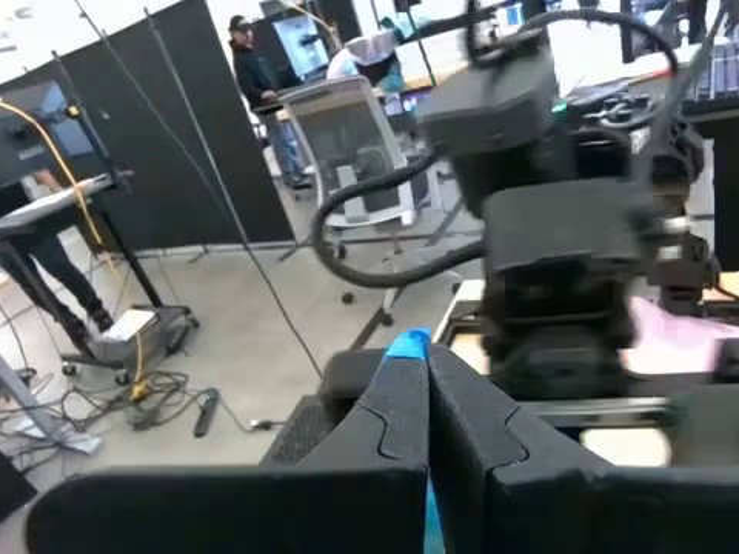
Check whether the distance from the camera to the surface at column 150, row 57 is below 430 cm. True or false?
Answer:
True.
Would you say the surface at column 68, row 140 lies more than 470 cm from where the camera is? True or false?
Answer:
False.
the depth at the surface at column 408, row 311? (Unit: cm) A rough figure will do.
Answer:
241
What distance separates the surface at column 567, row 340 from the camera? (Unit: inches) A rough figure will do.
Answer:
7
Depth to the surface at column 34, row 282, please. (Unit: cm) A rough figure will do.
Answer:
245
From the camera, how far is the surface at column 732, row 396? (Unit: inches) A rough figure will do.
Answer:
6
